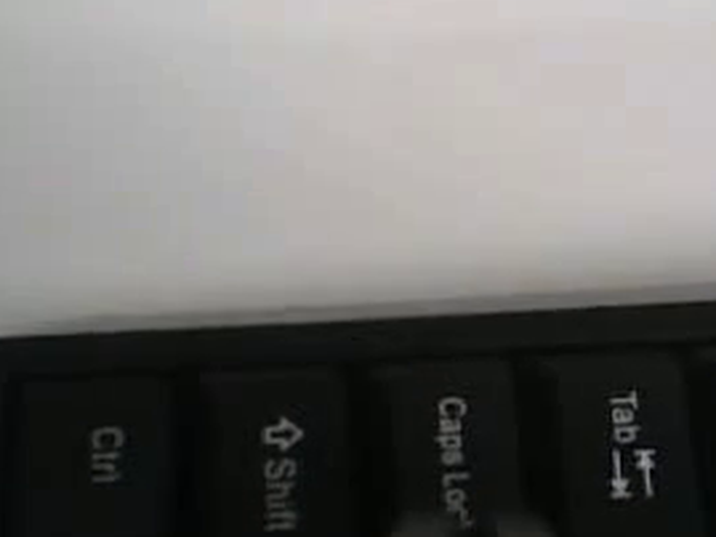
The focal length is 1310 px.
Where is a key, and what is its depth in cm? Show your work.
Position in the image: (451, 442)
Edges: (386, 452), (515, 438)
Apparent size = √((515 − 386)² + (452 − 438)²) = 130 px
Real size ≈ 1.4 cm
Distance = focal length × real size ÷ apparent size = 1310 × 1.4 ÷ 130 = 14.1 cm
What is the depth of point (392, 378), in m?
0.145
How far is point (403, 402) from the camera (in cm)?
14.4
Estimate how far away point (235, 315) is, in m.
0.164
